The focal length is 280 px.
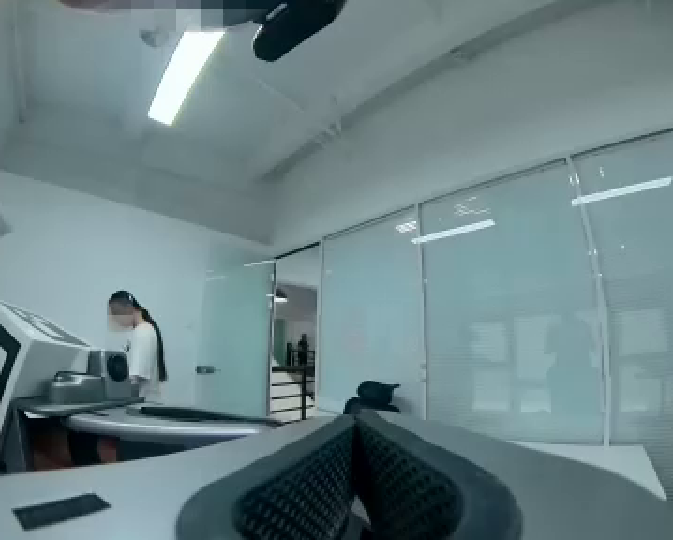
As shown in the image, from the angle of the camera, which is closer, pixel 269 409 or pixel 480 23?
pixel 480 23

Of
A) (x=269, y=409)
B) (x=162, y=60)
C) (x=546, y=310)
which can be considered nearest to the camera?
(x=546, y=310)

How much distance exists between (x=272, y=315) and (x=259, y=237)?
875 millimetres

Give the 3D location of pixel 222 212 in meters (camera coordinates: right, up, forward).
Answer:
(-1.215, 0.603, 2.895)

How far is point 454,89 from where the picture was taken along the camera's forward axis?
5.884 feet

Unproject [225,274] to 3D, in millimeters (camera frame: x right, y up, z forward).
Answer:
(-1124, -46, 2805)

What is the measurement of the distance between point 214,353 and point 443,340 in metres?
2.108

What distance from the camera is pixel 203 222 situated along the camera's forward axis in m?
2.768

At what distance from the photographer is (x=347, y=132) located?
2.574m

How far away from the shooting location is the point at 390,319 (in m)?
1.876

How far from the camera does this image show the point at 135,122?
2.252 meters

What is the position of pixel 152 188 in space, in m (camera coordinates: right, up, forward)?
(-1.819, 0.798, 2.516)

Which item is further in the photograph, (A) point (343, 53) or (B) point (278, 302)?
(B) point (278, 302)

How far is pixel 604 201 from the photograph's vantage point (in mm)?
1038

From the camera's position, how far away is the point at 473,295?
1.511m

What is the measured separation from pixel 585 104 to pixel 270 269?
3.035m

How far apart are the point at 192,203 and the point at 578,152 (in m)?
3.184

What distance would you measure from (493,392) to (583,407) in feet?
1.546

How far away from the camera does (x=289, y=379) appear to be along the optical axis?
2848 millimetres

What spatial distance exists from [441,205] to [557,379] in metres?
1.244

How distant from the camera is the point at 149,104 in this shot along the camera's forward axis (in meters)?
2.088

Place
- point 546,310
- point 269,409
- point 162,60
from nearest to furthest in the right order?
point 546,310 < point 162,60 < point 269,409

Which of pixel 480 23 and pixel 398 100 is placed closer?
pixel 480 23
